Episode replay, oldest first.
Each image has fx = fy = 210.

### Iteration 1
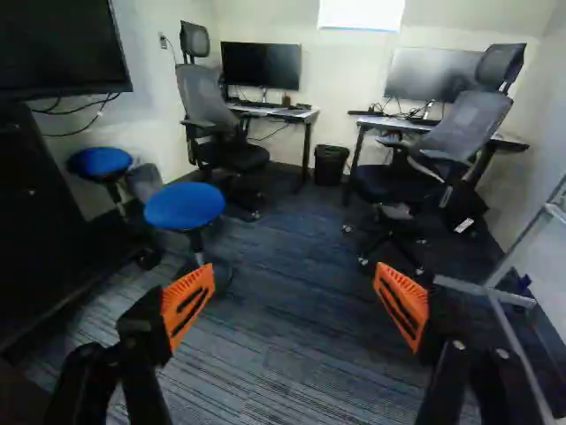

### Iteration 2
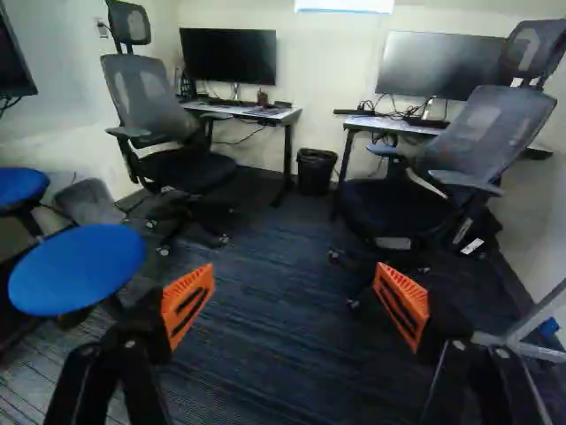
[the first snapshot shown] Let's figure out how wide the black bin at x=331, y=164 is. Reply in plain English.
Best guess: 33cm.
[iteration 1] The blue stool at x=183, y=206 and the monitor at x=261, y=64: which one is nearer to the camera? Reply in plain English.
I'd say the blue stool.
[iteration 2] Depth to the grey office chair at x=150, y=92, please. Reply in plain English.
121cm, roughly.
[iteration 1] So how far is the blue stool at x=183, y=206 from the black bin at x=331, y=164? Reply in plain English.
Looks like 179cm.
